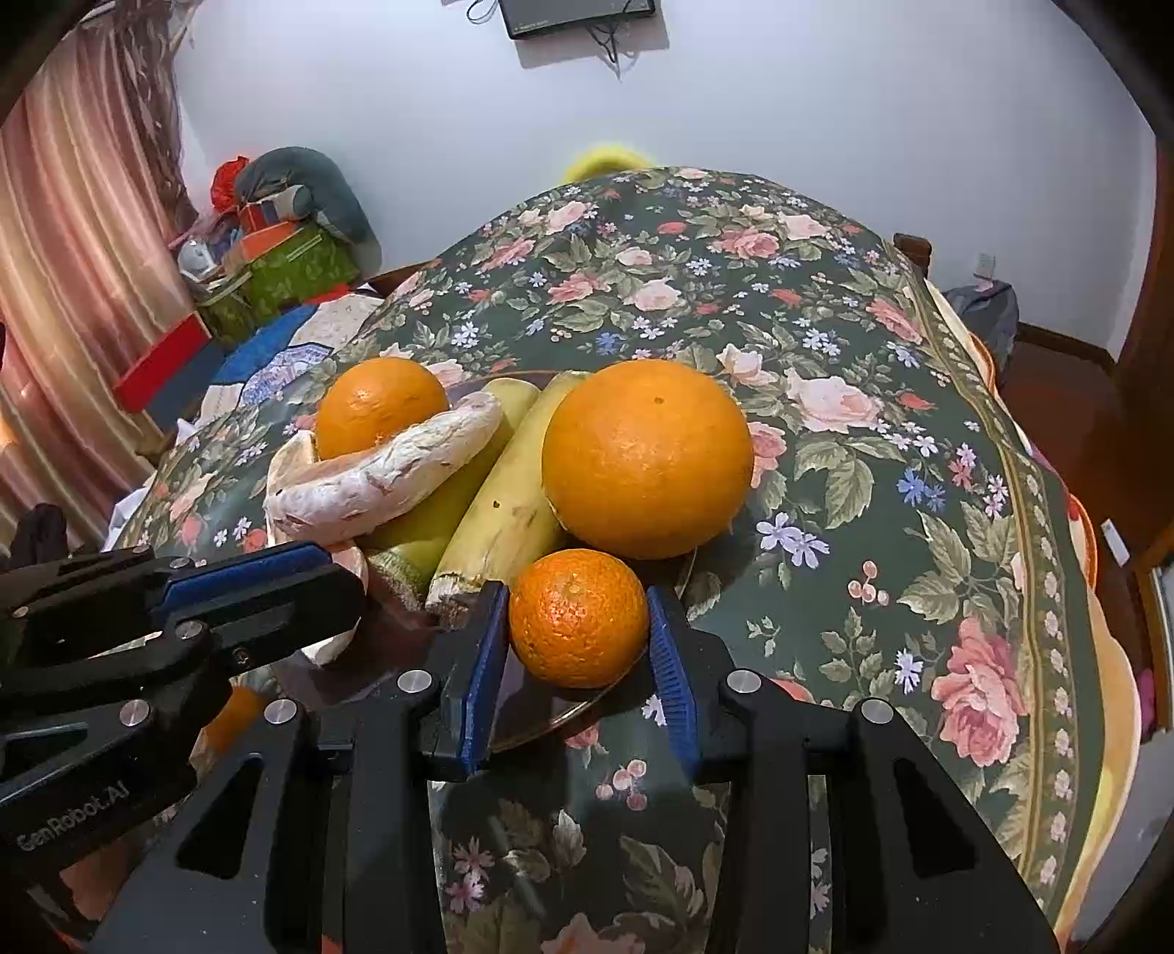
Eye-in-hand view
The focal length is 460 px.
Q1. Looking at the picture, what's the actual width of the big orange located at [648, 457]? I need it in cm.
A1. Approximately 6 cm.

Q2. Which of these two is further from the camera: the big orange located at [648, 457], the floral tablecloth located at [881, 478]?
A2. The floral tablecloth.

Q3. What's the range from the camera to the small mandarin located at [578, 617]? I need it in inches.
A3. Approximately 4 in.

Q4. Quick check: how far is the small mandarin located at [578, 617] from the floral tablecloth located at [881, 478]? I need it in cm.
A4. Approximately 15 cm.

